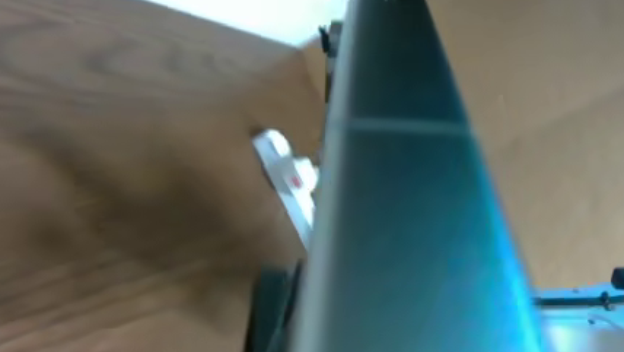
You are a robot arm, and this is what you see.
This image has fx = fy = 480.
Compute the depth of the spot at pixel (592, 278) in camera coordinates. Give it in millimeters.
Around 958mm.

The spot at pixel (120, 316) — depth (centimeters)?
The camera is 39.1cm from the spot at pixel (120, 316).

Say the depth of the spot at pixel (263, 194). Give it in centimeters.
It's roughly 67.4cm from the lens.

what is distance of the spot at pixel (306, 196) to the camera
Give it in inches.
Roughly 28.2in from the viewpoint.

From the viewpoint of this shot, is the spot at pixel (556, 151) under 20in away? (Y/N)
N

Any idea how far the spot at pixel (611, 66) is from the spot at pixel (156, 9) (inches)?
Estimated: 32.7in.

